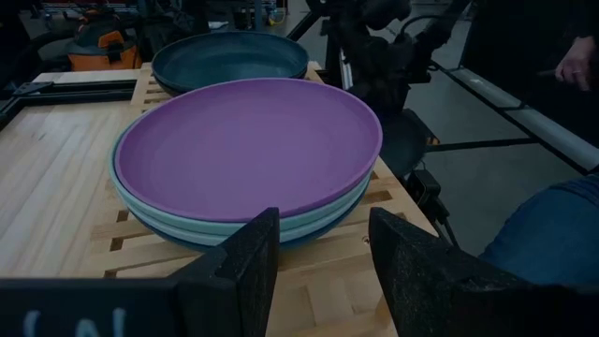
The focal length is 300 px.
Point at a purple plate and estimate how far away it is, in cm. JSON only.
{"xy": [253, 145], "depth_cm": 26.9}
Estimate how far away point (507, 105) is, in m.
2.374
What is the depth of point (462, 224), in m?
1.449
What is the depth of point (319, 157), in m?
0.252
